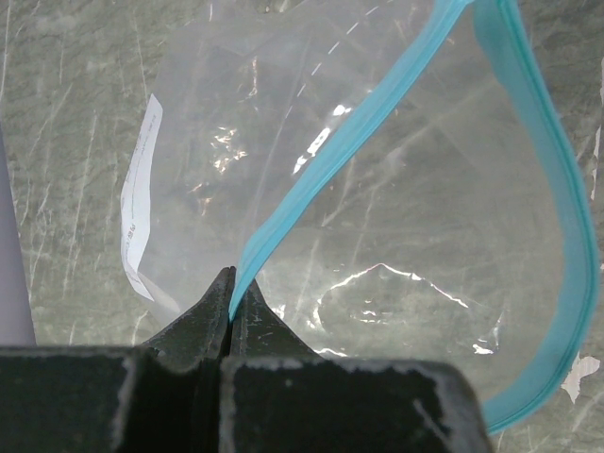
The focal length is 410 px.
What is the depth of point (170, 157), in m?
0.346
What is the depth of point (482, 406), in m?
0.284
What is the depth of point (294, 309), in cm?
32.9
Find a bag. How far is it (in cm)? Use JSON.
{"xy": [413, 243], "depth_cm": 28.3}
